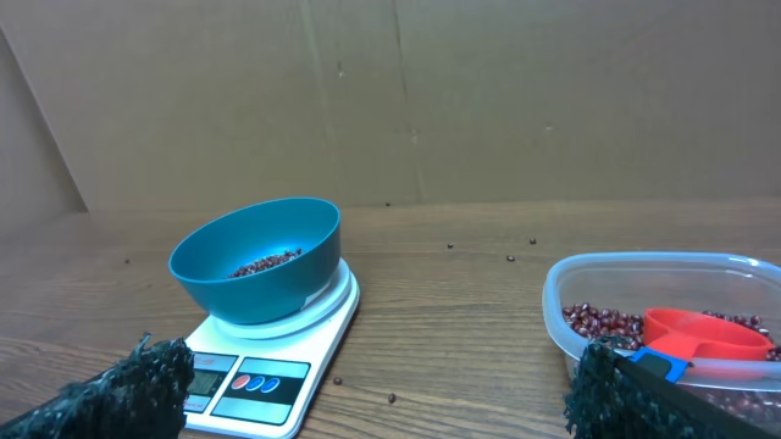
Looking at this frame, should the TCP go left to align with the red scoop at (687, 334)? no
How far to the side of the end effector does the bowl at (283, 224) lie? left 12.5 centimeters
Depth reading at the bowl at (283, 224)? approx. 46.9 centimeters
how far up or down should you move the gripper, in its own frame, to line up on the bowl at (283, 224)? down 13.2 centimeters
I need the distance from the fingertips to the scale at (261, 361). approx. 28.8 centimeters
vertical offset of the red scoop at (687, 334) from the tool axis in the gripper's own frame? down 9.0 centimeters
